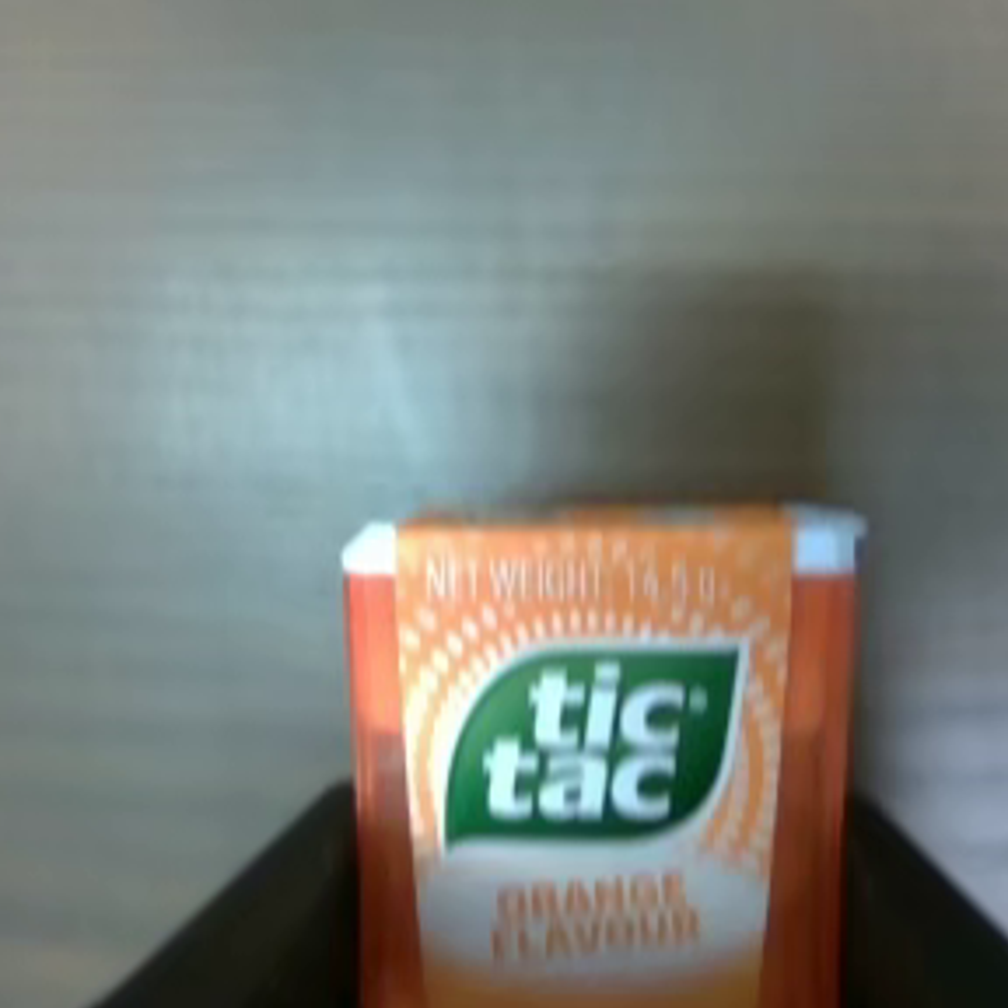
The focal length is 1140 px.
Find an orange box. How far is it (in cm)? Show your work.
Location: (607, 649)
Edges: (358, 789), (845, 789)
Apparent size = 845 - 358 = 487 px
Real size ~ 3.5 cm
Depth = focal length * real size / apparent size = 1140 * 3.5 / 487 = 8.2 cm
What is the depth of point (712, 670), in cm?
8.1
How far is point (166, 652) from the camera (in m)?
0.14
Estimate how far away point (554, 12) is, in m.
0.13
